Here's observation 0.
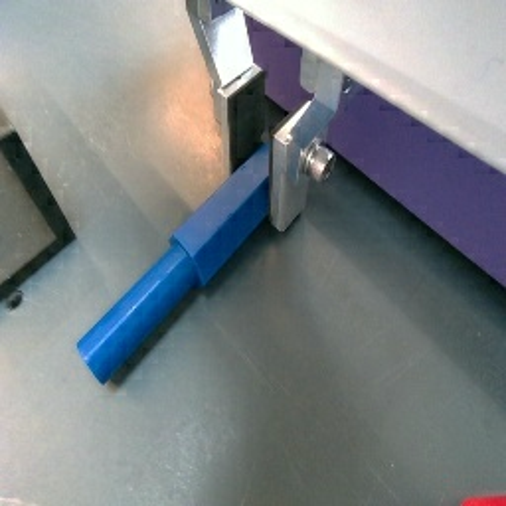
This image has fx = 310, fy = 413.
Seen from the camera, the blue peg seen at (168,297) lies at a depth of 12.2cm.
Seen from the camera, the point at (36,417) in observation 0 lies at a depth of 11.1cm.
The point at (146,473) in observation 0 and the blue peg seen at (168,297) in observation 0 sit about 4.7cm from each other.
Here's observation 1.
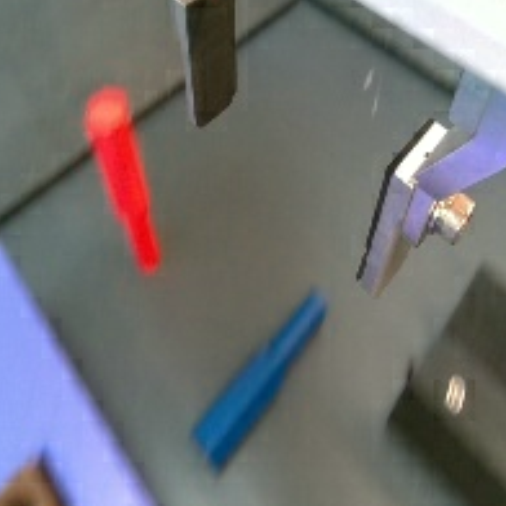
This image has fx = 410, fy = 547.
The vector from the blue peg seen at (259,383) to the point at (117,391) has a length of 9.0cm.
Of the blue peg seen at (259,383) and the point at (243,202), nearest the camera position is the blue peg seen at (259,383).
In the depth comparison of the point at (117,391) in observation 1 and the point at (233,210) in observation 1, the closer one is the point at (117,391) in observation 1.
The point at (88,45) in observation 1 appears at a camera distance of 33.2cm.
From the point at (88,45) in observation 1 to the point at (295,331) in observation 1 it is 24.4cm.
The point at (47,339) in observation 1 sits 20.5cm from the camera.
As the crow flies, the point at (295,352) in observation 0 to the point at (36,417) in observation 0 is 9.8cm.
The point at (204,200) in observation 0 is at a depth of 15.5cm.
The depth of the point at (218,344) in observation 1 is 26.1cm.
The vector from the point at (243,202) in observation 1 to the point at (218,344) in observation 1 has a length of 9.3cm.
